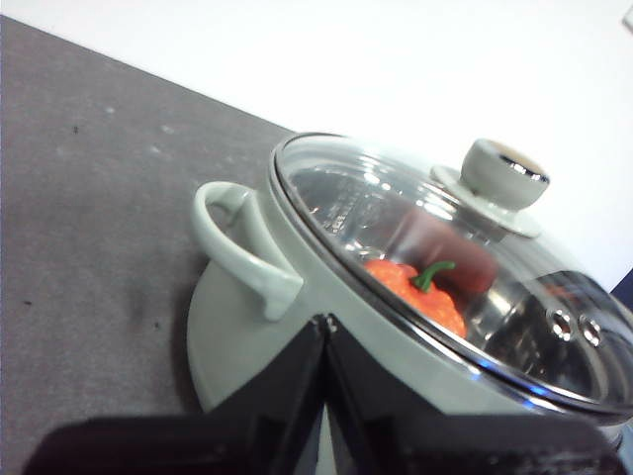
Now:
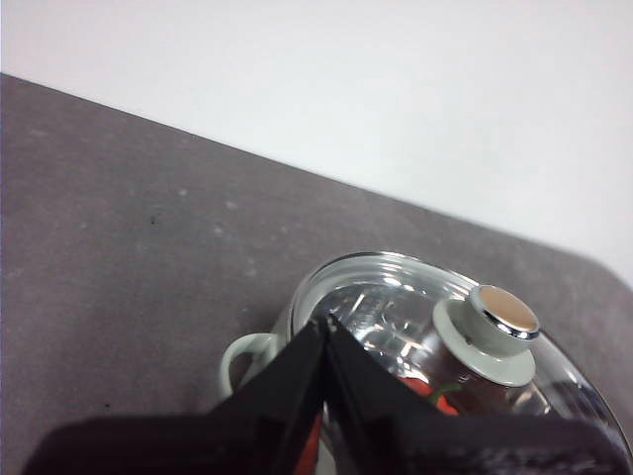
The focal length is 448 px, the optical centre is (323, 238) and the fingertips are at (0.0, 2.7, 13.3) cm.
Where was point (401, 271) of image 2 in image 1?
[376, 168]
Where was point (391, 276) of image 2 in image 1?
[365, 172]
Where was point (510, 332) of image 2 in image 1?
[525, 174]
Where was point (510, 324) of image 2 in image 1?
[524, 165]
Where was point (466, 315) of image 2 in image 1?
[472, 167]
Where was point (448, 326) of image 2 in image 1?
[451, 183]
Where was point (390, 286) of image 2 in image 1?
[365, 182]
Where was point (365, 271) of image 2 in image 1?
[337, 160]
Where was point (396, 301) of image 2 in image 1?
[371, 200]
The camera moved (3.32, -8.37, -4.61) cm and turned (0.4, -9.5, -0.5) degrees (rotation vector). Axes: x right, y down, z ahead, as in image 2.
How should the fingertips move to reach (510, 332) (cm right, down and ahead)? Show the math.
Same point in image 1: (525, 174)
Lens distortion: small
With the camera's turn undone = (525, 174) rotated by (-0.4, 9.5, 0.5) degrees = (623, 173)
Shift in y = 173 - 332 = -159 px
Pixels from centre = 173 - 238 = -65 px
Depth = (focal length × move down - pixels from centre × move ahead) / shift = (448 × (-8.37) - (-65) × (-4.61)) / (-159) = (-3749.76 - 299.65) / (-159) = -4049.41 / (-159) = 25.5 cm
Right of the camera ≈ 10.5 cm
Down from the camera ≈ 5.4 cm
From the fingertips = (right, down, depth) - fingertips = (10.5, 5.4, 25.5) - (0.0, 2.7, 13.3) = (10.5, 2.7, 12.2) cm
Would the fingertips close on that exact spot? no
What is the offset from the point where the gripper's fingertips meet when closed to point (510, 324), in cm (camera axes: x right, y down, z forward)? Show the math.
Same point in image 1: (524, 165)
Lens distortion: small
With the camera's turn undone = (524, 165) rotated by (-0.4, 9.5, 0.5) degrees = (622, 164)
Shift in y = 164 - 324 = -160 px
Pixels from centre = 164 - 238 = -74 px
Depth = (focal length × move down - pixels from centre × move ahead) / shift = (448 × (-8.37) - (-74) × (-4.61)) / (-160) = (-3749.76 - 341.14) / (-160) = -4090.9 / (-160) = 25.6 cm
Right of the camera = (x - centre x) × depth / focal length = (510 - 323) × 25.6 / 448 = 10.7 cm
Down from the camera = (y - centre y) × depth / focal length = (324 - 238) × 25.6 / 448 = 4.9 cm
From the fingertips = (right, down, depth) - fingertips = (10.7, 4.9, 25.6) - (0.0, 2.7, 13.3) = (10.7, 2.2, 12.3) cm
Would the fingertips close on that exact spot? no
